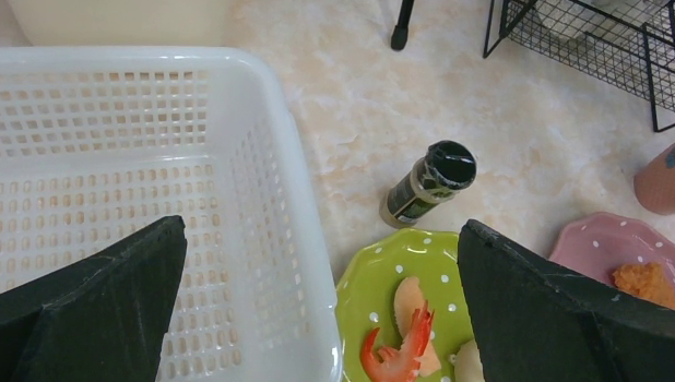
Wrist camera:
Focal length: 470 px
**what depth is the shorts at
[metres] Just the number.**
shorts not found

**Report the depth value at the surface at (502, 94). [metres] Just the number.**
0.564

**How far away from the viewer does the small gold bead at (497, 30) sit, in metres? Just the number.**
small gold bead not found

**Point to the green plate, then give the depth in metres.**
(368, 285), 0.405 m

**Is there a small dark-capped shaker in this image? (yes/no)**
yes

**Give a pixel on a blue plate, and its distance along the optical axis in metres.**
can't see any blue plate

